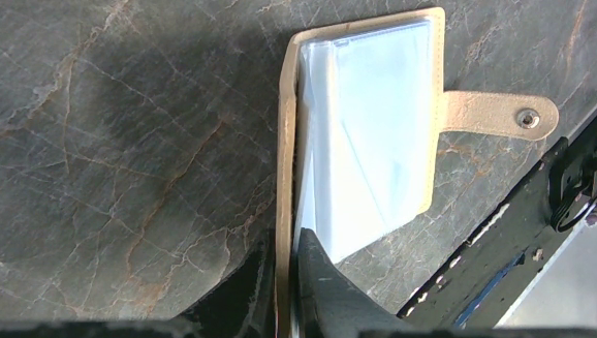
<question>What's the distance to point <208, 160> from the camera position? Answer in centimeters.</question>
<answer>~15.6 centimeters</answer>
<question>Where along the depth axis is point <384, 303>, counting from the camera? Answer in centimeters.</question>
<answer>~25.7 centimeters</answer>
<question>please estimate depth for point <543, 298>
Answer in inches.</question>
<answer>~16.6 inches</answer>
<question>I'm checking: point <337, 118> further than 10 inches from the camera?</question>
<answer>Nope</answer>
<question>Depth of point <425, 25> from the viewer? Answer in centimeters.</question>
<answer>~19.3 centimeters</answer>
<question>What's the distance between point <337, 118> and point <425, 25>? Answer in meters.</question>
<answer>~0.059 meters</answer>
